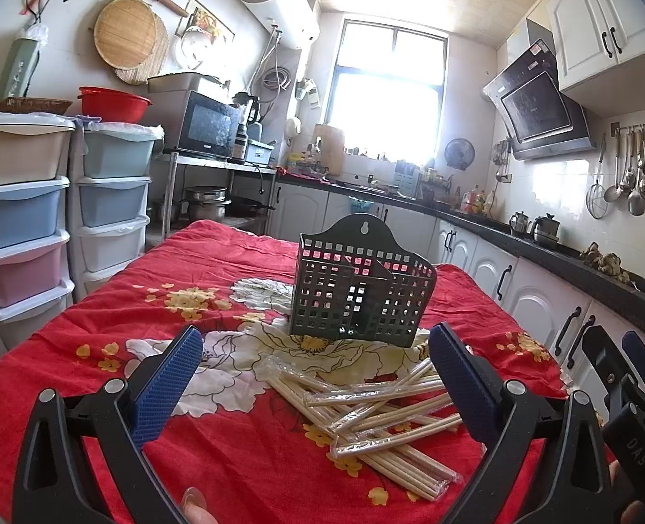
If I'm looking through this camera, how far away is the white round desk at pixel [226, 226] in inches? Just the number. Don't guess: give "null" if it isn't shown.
null

How far from the wrapped chopsticks at pixel [383, 410] is the surface at [321, 256] in inches? Just the number. Don't guess: give "null" if it isn't shown.
8.7

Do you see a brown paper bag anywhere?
No.

Check whether the camera can see a dark green slotted utensil holder.
Yes.

